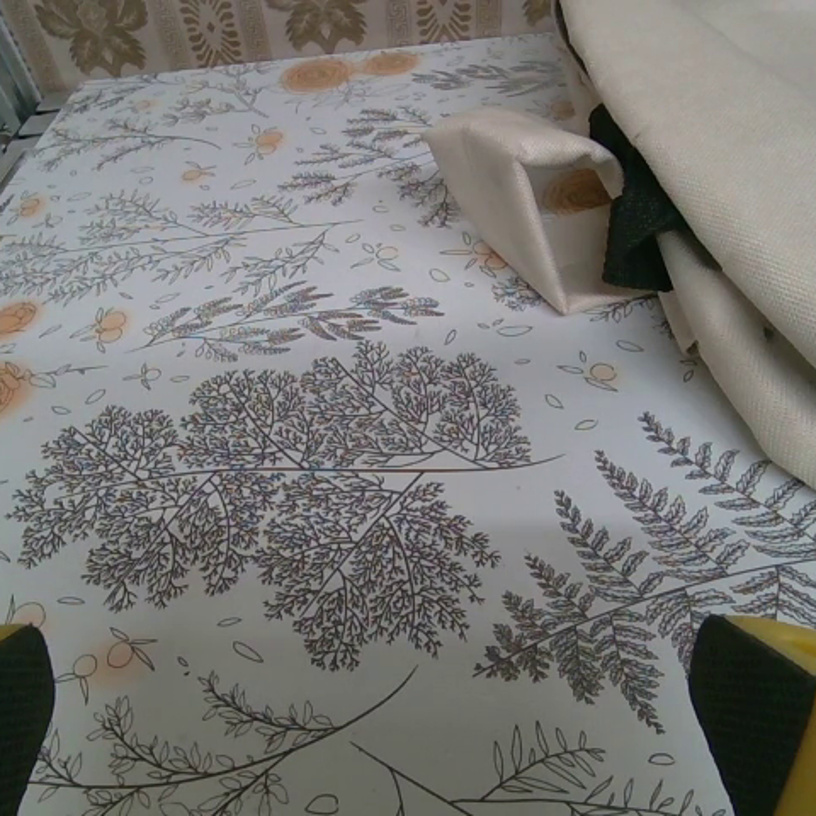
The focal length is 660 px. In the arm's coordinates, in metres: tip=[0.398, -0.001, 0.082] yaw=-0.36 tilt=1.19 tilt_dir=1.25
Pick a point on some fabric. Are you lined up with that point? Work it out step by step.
Fabric: at (524, 196)
Spot straight below the gripper: (405, 769)
Gap right in the image ≈ 0.045 m
Gap up in the image ≈ 0.135 m
Image right, in the arm's axes = (cos(yaw), sin(yaw)) = (cos(-0.36), sin(-0.36)) = (0.936, -0.352)
Image up, in the arm's axes = (-sin(yaw), cos(yaw)) = (0.352, 0.936)
Move = gap right × image right + gap up × image up = 0.045 × (0.936, -0.352) + 0.135 × (0.352, 0.936) = (0.090, 0.111) m
New position = tip + move = (0.398, -0.001) + (0.090, 0.111) = (0.488, 0.110) m
Distance to move = √(0.090² + 0.111²) = 0.143 m
Lined up (within 0.02 m)? 0.143 ≥ 0.02, so no
